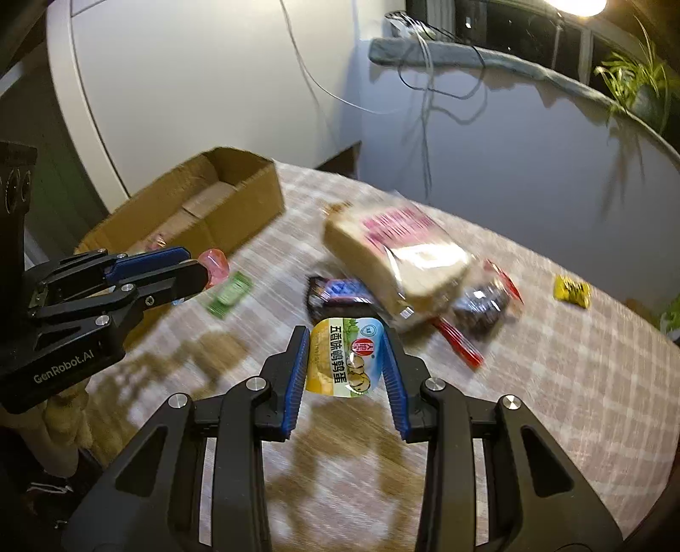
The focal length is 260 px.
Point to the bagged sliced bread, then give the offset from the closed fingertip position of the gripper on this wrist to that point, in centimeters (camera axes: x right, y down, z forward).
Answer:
(395,259), offset (3.4, -4.3, 4.2)

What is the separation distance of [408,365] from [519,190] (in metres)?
0.63

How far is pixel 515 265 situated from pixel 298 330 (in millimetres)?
221

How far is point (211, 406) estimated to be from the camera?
68mm

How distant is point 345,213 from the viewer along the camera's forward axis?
0.20 m

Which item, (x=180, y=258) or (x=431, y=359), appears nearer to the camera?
(x=180, y=258)

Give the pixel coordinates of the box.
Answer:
[238, 187]

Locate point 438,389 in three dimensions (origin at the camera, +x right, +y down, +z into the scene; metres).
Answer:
(0.030, 0.038, 0.072)

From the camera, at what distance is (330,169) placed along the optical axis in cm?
77.4

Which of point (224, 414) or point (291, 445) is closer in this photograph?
point (224, 414)

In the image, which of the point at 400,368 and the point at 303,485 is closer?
the point at 400,368

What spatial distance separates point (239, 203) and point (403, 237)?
0.16 metres

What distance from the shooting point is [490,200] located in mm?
581

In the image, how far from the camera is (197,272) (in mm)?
128

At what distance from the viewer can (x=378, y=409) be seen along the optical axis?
15.4cm

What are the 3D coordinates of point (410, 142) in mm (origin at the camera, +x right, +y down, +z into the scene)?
(184, -338, 631)

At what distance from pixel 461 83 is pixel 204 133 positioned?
0.54 meters

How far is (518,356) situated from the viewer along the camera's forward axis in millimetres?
162

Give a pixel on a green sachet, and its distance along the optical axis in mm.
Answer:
(229, 292), 222 mm

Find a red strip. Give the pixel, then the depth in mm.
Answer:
(461, 344), 170 mm

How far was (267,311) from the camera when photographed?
210 mm

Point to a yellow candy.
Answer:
(573,291)
